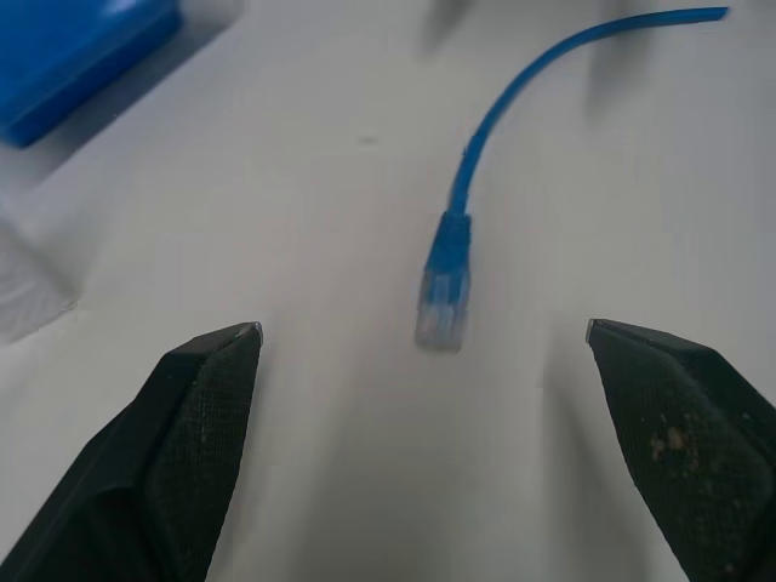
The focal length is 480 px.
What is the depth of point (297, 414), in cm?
11.3
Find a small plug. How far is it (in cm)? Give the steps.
Position in the image: (443, 302)
Edges: (424, 279), (469, 284)
Apparent size = √((469 − 424)² + (284 − 279)²) = 45 px
True size ≈ 1.2 cm
Depth = focal length × true size / apparent size = 480 × 1.2 / 45 = 12.8 cm
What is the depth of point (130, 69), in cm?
21.1
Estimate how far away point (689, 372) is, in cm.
6.9
